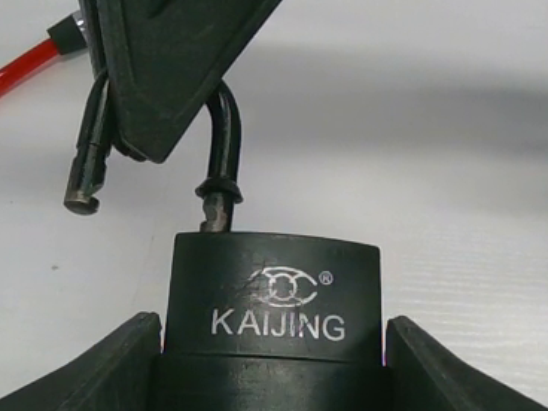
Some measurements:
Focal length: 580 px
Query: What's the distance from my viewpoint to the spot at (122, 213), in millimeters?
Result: 357
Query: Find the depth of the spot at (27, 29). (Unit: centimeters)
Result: 45.9
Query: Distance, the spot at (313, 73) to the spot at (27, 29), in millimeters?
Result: 229
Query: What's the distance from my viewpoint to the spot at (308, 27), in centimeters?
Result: 42.4
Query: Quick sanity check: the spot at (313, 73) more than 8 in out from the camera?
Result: Yes.
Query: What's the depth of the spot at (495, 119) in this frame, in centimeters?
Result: 36.3
